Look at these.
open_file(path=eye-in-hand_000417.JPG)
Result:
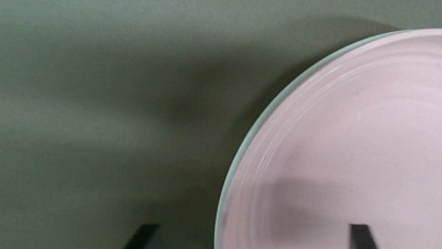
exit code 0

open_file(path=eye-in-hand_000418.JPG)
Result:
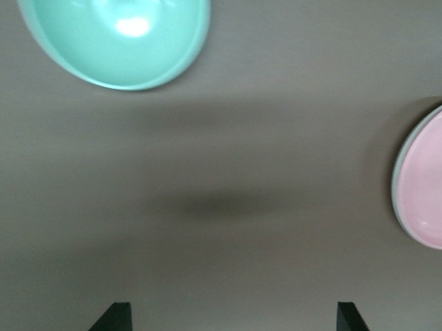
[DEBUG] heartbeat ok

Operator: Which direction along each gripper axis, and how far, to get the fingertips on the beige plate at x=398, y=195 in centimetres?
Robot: right by 17.8 cm, then up by 2.1 cm, then forward by 25.3 cm
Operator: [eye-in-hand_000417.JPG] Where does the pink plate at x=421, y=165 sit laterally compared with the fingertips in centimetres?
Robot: right by 8.9 cm
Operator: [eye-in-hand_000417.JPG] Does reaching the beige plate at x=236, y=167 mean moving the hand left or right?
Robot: left
